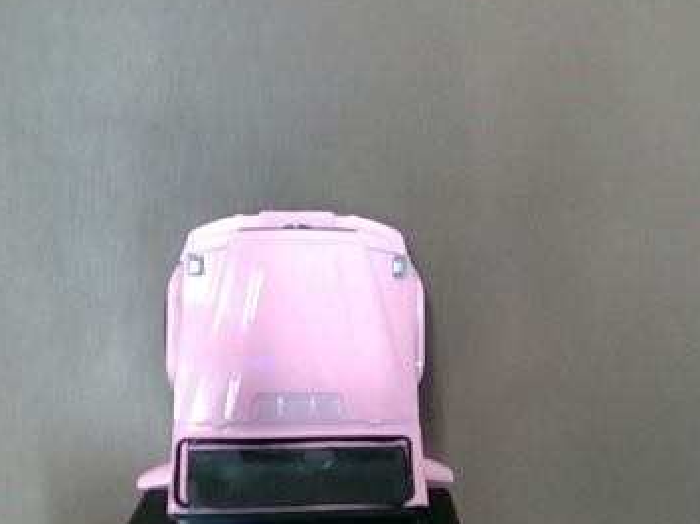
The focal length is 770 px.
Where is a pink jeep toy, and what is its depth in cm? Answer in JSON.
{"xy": [295, 309], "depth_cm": 14.6}
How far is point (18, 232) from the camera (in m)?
0.169
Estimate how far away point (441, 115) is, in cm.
17.7
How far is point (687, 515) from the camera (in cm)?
17.6
